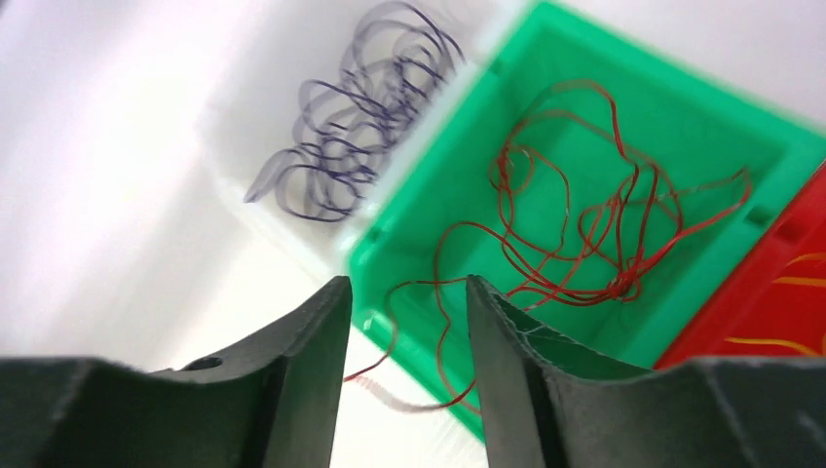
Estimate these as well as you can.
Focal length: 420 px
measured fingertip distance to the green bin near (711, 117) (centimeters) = 12.8
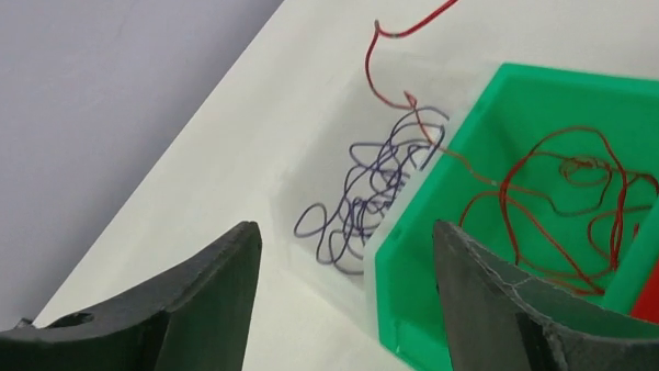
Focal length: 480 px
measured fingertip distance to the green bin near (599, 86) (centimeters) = 16.9
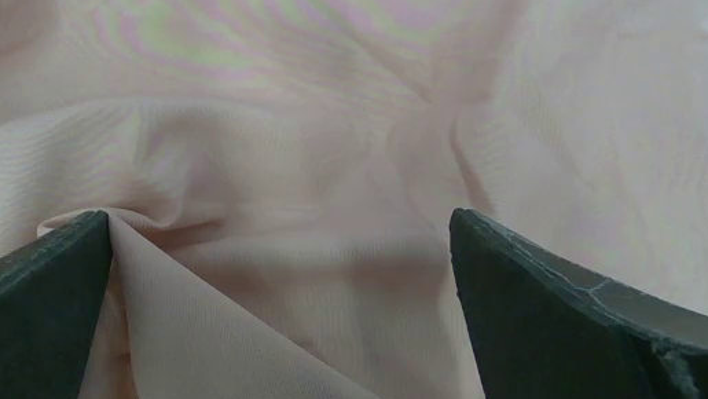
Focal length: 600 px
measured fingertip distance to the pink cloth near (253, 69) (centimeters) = 5.7
